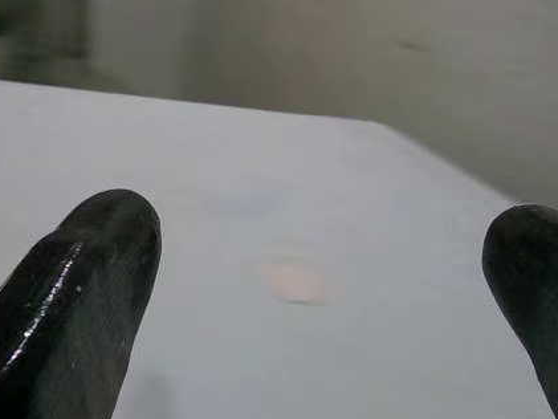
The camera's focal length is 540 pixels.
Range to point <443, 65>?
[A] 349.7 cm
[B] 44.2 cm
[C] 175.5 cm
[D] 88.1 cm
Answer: D
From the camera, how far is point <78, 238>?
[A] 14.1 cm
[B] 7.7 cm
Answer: B
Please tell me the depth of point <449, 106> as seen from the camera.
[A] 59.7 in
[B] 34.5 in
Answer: B
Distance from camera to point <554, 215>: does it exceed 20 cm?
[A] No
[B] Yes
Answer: A
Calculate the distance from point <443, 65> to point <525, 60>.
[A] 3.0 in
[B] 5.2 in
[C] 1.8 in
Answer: B
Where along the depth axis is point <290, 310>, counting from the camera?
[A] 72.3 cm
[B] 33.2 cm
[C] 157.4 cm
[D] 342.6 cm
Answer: B
